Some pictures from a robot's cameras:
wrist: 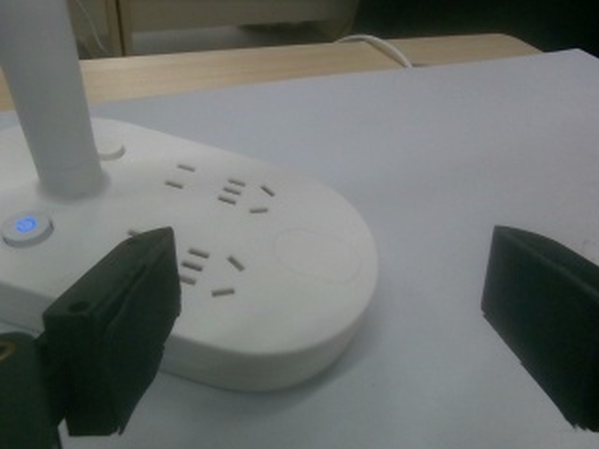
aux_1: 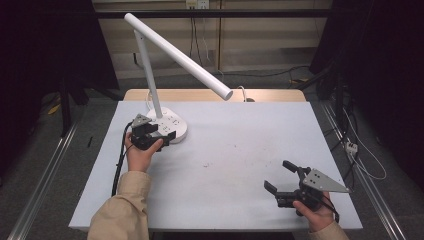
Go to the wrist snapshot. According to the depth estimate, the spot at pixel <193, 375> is 14 cm from the camera.
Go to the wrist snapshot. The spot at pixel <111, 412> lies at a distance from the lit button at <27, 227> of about 11 cm.
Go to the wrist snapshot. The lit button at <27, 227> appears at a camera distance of 14 cm.
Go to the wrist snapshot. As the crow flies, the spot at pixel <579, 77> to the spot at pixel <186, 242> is 49 cm.
